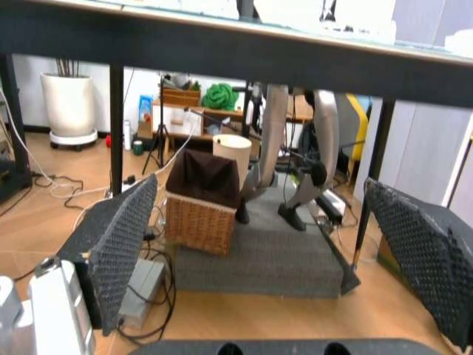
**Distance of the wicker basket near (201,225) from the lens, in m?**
approx. 1.046 m

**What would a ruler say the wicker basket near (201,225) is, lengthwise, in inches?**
approx. 11.3 in

